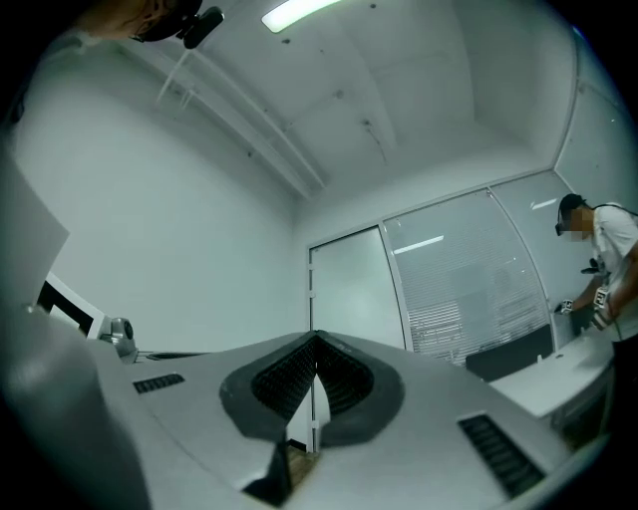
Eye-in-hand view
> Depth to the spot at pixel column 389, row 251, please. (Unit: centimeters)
About 134.6 cm from the camera.
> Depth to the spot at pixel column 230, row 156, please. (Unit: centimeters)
About 146.8 cm from the camera.
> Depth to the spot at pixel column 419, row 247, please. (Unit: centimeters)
About 120.6 cm from the camera.
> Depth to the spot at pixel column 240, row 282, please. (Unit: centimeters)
About 124.8 cm from the camera.
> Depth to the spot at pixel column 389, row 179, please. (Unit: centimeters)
About 164.5 cm from the camera.
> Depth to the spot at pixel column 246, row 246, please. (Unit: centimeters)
About 141.4 cm from the camera.
